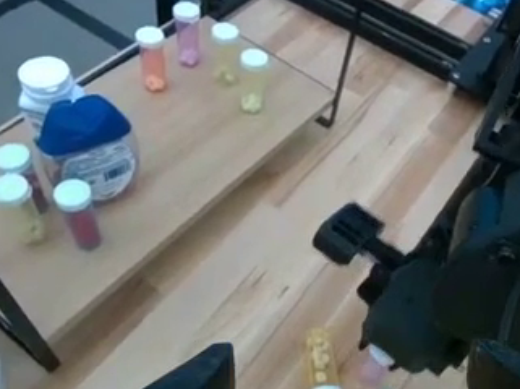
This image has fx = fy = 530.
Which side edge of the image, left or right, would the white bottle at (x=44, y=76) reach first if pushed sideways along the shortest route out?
left
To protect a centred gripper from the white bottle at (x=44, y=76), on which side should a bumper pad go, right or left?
left
